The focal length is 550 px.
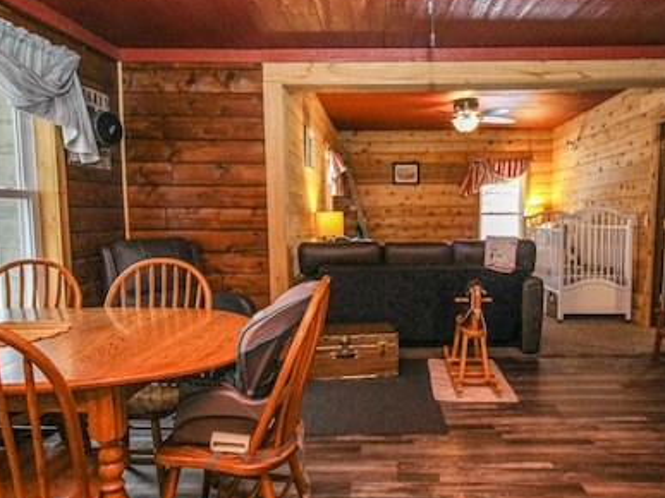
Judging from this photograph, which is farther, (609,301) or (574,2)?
(609,301)

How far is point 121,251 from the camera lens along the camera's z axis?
391 centimetres

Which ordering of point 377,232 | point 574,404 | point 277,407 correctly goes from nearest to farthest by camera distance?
point 277,407 → point 574,404 → point 377,232

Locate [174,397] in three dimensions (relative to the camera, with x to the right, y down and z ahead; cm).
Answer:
(-61, 59, 219)

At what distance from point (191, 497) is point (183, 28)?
115 inches

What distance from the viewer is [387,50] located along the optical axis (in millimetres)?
4155

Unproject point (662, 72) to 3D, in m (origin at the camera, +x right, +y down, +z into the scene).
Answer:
(2.44, -1.30, 3.93)

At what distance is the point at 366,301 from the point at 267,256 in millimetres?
861

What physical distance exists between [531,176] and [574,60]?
194 inches

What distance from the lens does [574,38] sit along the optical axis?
3.84 metres

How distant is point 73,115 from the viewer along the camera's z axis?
344cm

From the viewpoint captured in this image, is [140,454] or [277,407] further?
[140,454]

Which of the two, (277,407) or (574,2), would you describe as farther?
(574,2)

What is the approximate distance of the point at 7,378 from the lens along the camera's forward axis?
1423 mm

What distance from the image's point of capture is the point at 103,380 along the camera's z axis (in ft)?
4.63

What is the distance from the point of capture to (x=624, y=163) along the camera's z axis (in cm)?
587

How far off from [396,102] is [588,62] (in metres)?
2.88

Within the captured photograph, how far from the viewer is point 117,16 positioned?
11.8 ft

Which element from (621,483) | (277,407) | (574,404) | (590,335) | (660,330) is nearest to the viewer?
(277,407)

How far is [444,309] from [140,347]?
2.86 m

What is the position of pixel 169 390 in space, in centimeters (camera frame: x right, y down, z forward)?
(-65, 57, 224)

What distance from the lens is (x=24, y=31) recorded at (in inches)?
122

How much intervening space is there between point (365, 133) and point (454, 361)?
19.4 feet
